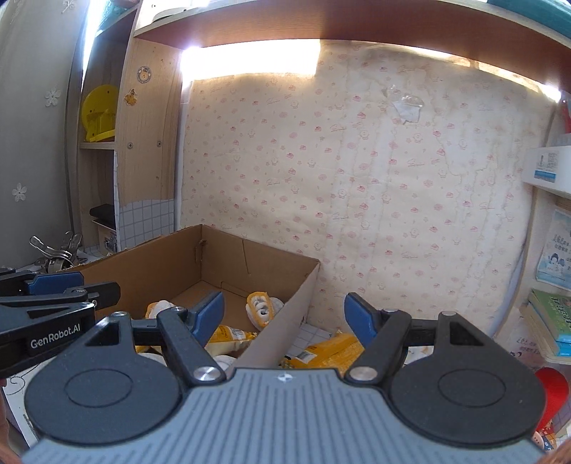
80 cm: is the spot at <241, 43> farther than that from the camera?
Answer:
no
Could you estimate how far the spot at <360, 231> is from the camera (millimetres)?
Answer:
about 349 mm
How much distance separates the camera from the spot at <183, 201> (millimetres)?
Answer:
about 481 mm
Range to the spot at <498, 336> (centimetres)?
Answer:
about 26.6 cm
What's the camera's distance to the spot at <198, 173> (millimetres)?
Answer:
about 445 mm
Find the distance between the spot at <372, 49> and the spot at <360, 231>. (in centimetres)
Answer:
about 24.5 cm
